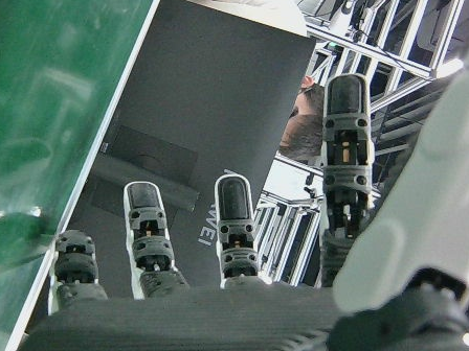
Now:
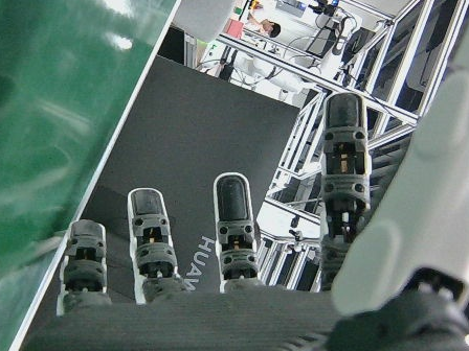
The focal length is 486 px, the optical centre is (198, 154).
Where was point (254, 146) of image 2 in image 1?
[271, 80]
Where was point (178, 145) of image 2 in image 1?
[196, 83]
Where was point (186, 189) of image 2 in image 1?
[206, 125]
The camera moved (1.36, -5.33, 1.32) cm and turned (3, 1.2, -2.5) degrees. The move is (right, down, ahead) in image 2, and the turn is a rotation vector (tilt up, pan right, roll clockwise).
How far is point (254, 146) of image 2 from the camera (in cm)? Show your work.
Same point in image 1: (271, 80)
Lens distortion: small
Without the rotation = (271, 80) rotated by (-3, -1.2, 2.5) degrees = (263, 109)
Disparity in y = 109 - 146 = -37 px
Pixels from centre = 109 - 154 = -45 px
Depth = (focal length · move down - pixels from centre · move ahead) / disparity = (486 · (-5.33) - (-45) · 1.32) / (-37) = (-2590.38 - (-59.4)) / (-37) = -2530.98 / (-37) = 68.4 cm
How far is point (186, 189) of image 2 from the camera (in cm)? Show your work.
Same point in image 1: (206, 125)
Lens distortion: small
Without the rotation = (206, 125) rotated by (-3, -1.2, 2.5) degrees = (197, 151)
Disparity in y = 151 - 189 = -38 px
Pixels from centre = 151 - 154 = -3 px
Depth = (focal length · move down - pixels from centre · move ahead) / disparity = (486 · (-5.33) - (-3) · 1.32) / (-38) = (-2590.38 - (-3.96)) / (-38) = -2586.42 / (-38) = 68.1 cm
